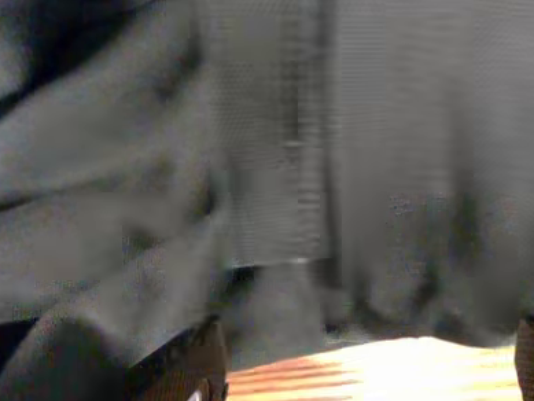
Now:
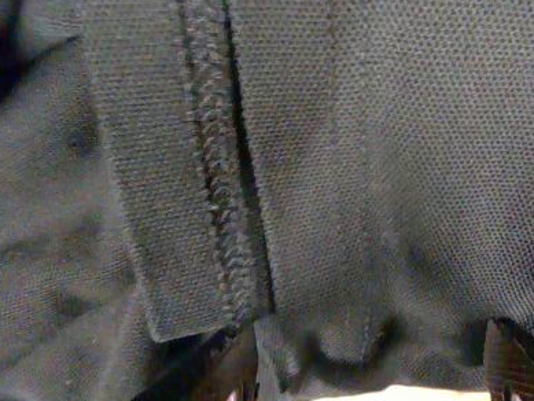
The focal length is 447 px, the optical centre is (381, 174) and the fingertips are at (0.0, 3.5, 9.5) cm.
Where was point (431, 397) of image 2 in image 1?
[458, 353]
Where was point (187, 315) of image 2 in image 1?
[262, 246]
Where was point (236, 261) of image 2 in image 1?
[310, 196]
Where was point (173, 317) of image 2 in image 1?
[250, 247]
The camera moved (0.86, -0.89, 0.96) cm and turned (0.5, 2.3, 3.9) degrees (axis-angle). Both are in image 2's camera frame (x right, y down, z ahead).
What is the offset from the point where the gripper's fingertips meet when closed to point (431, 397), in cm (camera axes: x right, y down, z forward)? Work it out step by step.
Same point in image 1: (458, 353)
Lens distortion: small
With the camera's turn undone = (458, 353) rotated by (-0.5, -2.3, -3.9) degrees = (452, 351)
Parallax in y = 351 - 397 = -46 px
Pixels from centre = 351 - 174 = 177 px
Depth = (focal length × move down - pixels from centre × move ahead) / parallax = (447 × (-0.89) - 177 × 0.96) / (-46) = (-397.83 - 169.92) / (-46) = -567.75 / (-46) = 12.3 cm
Right of the camera = (x - centre x) × depth / focal length = (431 - 381) × 12.3 / 447 = 1.4 cm
Down from the camera = (y - centre y) × depth / focal length = (397 - 174) × 12.3 / 447 = 6.1 cm
Offset = (right, down, depth) - fingertips = (1.4, 6.1, 12.3) - (0.0, 3.5, 9.5) = (1.4, 2.6, 2.8) cm
Is that point where the fingertips would close? no
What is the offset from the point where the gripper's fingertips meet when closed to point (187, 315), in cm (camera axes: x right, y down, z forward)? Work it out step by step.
Same point in image 1: (262, 246)
Lens distortion: small
With the camera's turn undone = (262, 246) rotated by (-0.5, -2.3, -3.9) degrees = (248, 260)
Parallax in x = 248 - 187 = 61 px
Pixels from centre = 248 - 381 = -133 px
Depth = (focal length × move right - pixels from centre × move ahead) / parallax = (447 × 0.86 - (-133) × 0.96) / 61 = (384.42 - (-127.68)) / 61 = 512.1 / 61 = 8.4 cm
Right of the camera = (x - centre x) × depth / focal length = (187 - 381) × 8.4 / 447 = -3.6 cm
Down from the camera = (y - centre y) × depth / focal length = (315 - 174) × 8.4 / 447 = 2.6 cm
Offset = (right, down, depth) - fingertips = (-3.6, 2.6, 8.4) - (0.0, 3.5, 9.5) = (-3.6, -0.9, -1.1) cm
Is that point where the fingertips would close? maybe
